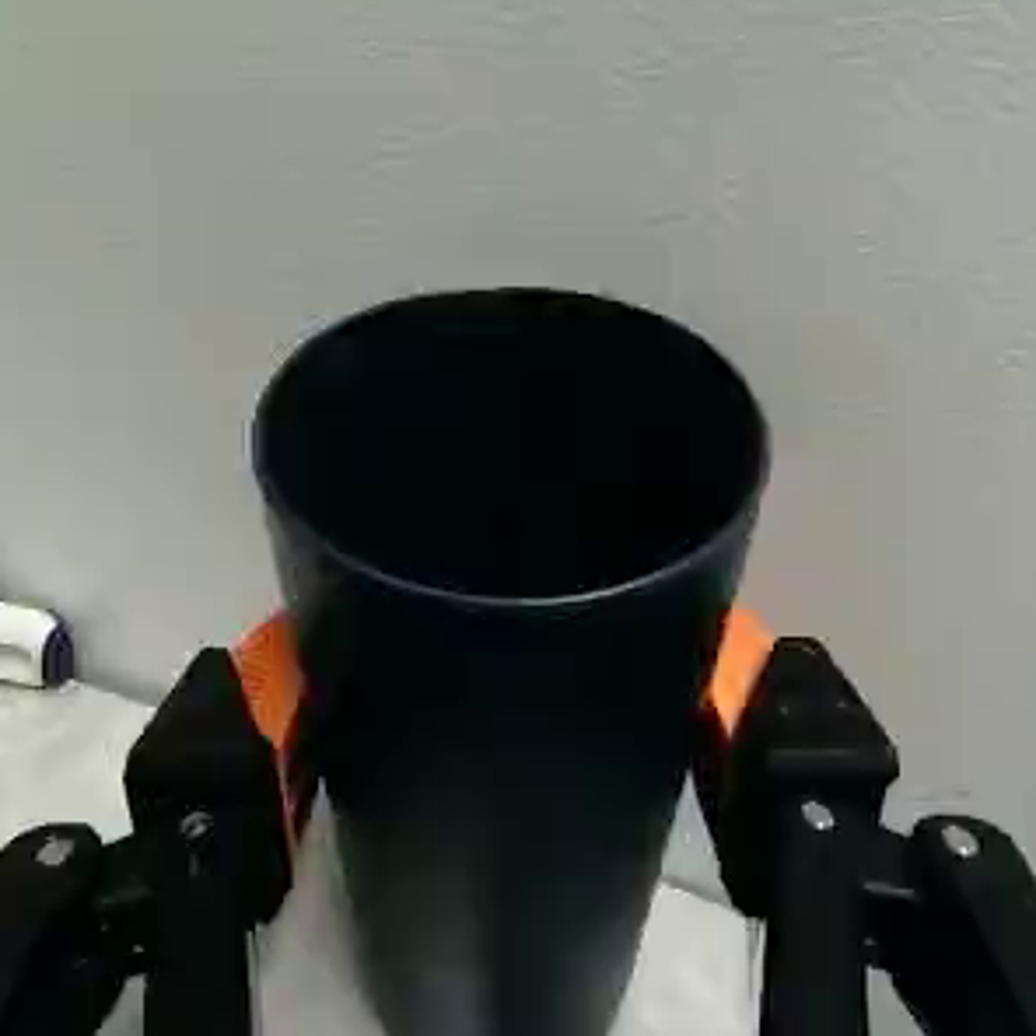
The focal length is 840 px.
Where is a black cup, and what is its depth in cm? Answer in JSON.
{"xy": [509, 477], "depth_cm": 16.3}
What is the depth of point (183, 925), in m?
0.109
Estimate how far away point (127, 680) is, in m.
0.279
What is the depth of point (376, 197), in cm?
18.2
